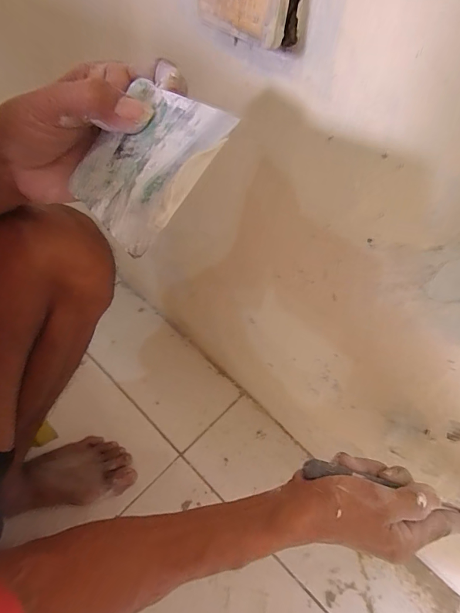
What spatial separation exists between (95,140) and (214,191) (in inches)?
6.86

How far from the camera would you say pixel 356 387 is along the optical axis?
38.2cm

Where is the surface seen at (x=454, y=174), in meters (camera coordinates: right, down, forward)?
(0.131, -0.077, 0.204)

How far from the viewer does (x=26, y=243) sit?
0.296 meters

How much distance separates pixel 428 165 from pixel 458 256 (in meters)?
0.060

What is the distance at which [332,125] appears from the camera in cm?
24.2

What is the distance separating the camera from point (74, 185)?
219mm

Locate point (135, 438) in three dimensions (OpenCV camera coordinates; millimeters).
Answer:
(-160, 224, 594)

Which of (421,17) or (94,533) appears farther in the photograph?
(94,533)

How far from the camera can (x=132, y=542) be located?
288 mm

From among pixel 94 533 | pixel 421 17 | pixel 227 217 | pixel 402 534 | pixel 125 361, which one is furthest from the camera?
pixel 125 361

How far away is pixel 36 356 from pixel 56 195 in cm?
17.9

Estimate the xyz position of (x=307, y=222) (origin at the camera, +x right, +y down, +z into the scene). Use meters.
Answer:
(0.068, -0.074, 0.309)

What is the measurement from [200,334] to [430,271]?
1.561 ft

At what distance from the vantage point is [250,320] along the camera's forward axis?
48.3 centimetres

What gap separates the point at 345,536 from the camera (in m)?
0.268

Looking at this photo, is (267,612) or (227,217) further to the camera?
(267,612)

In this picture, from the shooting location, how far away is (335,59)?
0.710 feet

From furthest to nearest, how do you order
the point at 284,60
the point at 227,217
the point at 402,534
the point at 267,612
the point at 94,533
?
the point at 267,612 > the point at 227,217 > the point at 94,533 > the point at 402,534 > the point at 284,60

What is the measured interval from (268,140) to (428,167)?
0.132 meters

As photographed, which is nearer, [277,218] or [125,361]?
[277,218]

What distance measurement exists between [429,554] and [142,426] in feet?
1.488

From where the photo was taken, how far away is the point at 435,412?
1.029 ft
